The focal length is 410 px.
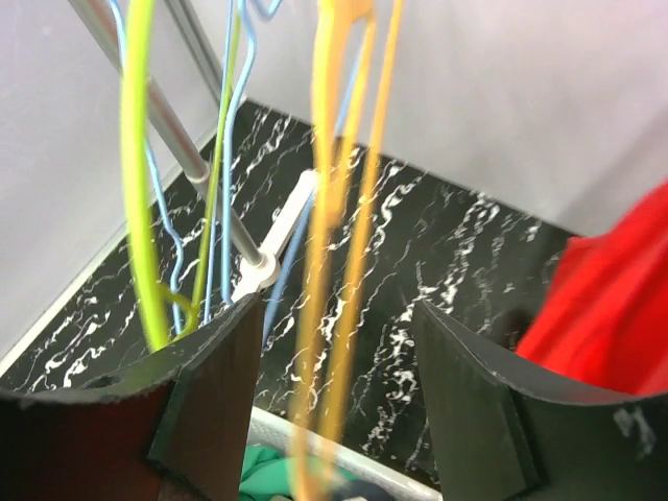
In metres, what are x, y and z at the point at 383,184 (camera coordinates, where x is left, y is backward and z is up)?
(-0.077, -0.693, 0.120)

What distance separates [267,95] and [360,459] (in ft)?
2.106

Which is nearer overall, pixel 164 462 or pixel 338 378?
pixel 164 462

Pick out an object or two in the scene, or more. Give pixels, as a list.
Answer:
- blurred orange hanger [339,209]

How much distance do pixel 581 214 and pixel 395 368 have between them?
1.129 ft

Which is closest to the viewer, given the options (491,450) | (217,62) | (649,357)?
(491,450)

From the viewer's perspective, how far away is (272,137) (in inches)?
30.24

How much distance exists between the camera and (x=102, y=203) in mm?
713

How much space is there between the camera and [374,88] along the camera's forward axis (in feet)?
1.956

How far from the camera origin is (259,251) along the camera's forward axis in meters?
0.619

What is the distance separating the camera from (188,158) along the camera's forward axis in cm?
38.3

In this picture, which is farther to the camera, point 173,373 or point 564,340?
point 564,340

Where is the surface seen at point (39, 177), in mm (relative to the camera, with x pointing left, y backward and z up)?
(447, -604, 115)

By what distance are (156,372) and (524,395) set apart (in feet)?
0.224

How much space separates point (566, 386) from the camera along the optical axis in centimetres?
6.9

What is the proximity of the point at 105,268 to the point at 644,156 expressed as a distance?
780mm

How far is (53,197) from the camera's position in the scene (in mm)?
635

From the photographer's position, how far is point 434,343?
11.1 centimetres
